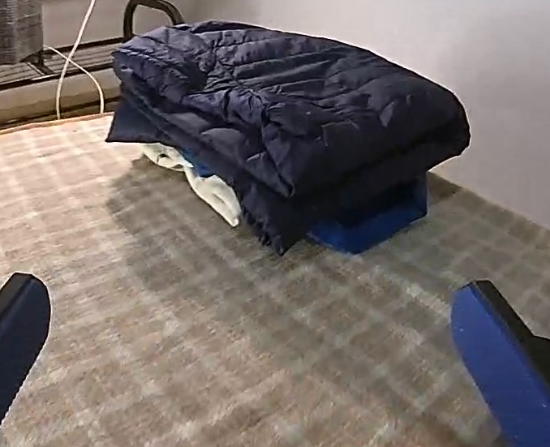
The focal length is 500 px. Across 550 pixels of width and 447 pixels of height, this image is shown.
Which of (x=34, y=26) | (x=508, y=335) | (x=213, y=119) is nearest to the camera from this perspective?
(x=508, y=335)

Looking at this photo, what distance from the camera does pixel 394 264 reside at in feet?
1.554

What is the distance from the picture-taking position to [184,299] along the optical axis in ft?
1.362

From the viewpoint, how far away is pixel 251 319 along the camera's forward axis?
404 millimetres

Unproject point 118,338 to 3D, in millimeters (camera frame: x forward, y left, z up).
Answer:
(367, 119, -91)

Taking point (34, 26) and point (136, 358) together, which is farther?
point (34, 26)

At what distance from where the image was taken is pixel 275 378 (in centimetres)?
35.4

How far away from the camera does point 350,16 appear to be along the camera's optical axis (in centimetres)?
123.1

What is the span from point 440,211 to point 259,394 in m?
0.331

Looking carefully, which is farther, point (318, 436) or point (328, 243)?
point (328, 243)

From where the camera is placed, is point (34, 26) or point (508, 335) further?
point (34, 26)

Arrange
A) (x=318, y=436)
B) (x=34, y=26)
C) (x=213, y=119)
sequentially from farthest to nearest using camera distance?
(x=34, y=26) → (x=213, y=119) → (x=318, y=436)

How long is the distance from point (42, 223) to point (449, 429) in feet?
1.380

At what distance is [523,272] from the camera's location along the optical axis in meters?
0.467

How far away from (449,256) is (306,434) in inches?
10.01

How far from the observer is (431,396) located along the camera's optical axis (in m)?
0.342

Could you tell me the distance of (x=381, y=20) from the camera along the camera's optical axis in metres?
1.166

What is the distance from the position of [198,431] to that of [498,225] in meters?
0.410

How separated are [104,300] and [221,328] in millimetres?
100

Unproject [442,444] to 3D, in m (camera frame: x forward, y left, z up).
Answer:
(0.306, -0.115, -0.154)

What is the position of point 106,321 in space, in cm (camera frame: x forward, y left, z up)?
(38.0, 13.2, -8.1)

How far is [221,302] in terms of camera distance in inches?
16.44

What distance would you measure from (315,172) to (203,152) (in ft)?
0.390
